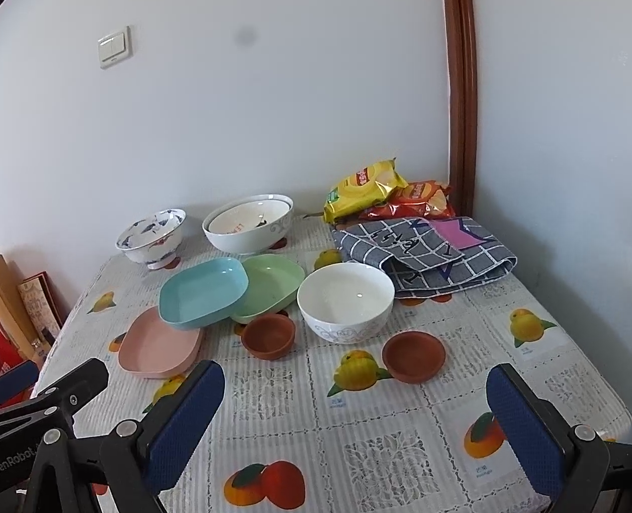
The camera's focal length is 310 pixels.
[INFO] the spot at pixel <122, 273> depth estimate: 63.6 cm
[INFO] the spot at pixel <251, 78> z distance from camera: 60.1 cm
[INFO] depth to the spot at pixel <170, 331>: 43.5 cm
